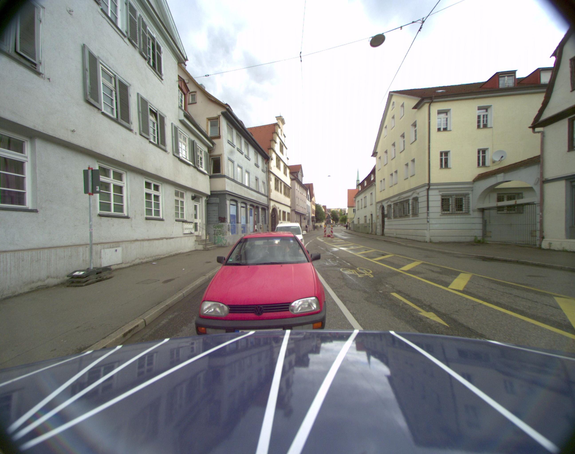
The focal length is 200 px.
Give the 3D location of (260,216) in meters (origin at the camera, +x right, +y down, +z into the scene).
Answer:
(-2.95, -1.30, 21.24)

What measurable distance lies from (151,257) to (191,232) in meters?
3.41

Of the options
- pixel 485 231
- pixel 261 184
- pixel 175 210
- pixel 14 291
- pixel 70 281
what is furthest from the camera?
pixel 261 184

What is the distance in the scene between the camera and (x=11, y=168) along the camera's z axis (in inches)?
177

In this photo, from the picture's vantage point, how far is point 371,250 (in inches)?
510

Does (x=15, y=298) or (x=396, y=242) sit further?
(x=396, y=242)

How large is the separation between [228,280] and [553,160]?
16364mm

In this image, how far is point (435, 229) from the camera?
50.9 ft

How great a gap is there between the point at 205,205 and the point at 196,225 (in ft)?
5.03

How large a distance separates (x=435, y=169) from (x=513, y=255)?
7.99 m

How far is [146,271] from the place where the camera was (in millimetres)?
7173

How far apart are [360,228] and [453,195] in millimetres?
22535

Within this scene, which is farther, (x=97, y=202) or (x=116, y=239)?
(x=116, y=239)

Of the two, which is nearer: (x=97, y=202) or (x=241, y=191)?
(x=97, y=202)

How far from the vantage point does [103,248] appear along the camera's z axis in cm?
628

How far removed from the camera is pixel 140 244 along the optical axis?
771 cm

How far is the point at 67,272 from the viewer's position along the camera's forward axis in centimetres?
518

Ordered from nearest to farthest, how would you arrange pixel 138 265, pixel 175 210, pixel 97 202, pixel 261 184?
pixel 97 202 < pixel 138 265 < pixel 175 210 < pixel 261 184

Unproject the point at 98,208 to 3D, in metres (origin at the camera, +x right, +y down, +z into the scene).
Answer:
(-5.97, -0.67, 6.34)

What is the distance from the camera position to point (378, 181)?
86.7 ft

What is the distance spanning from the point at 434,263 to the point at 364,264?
3.01 metres

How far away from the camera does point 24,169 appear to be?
4.51m

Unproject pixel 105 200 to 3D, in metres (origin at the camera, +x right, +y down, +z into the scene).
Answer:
(-5.90, -0.93, 6.51)
